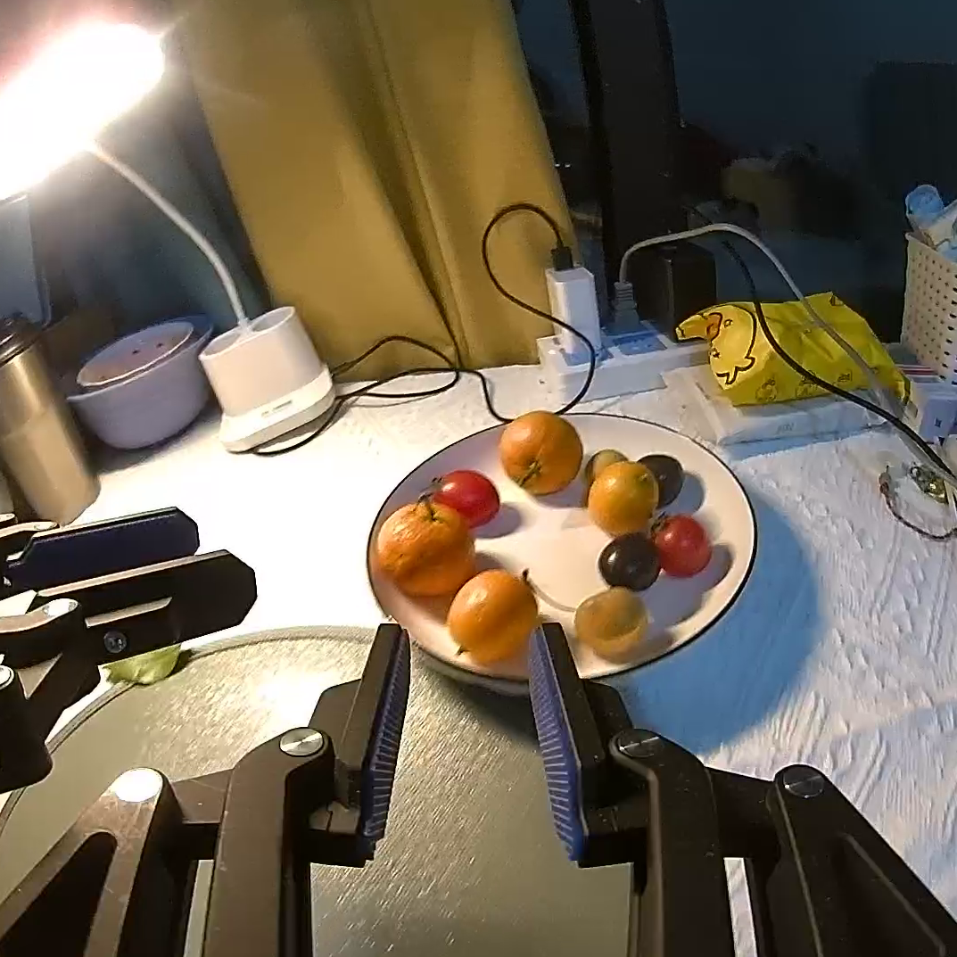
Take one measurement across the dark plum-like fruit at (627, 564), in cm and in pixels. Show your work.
Actual size ≈ 2.5 cm
Edges: (600, 573), (658, 555)
Size in the image = √((658 - 600)² + (573 - 555)²) = 61 px
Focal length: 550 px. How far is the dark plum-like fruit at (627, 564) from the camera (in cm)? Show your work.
Distance = focal length · actual size / size in the image = 550 · 2.5 / 61 = 22.5 cm
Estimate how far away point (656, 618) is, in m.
0.212
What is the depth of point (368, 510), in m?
0.325
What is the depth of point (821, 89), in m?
0.314
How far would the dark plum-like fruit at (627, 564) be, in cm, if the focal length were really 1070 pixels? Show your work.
Distance = focal length · actual size / size in the image = 1070 · 2.5 / 61 = 43.9 cm
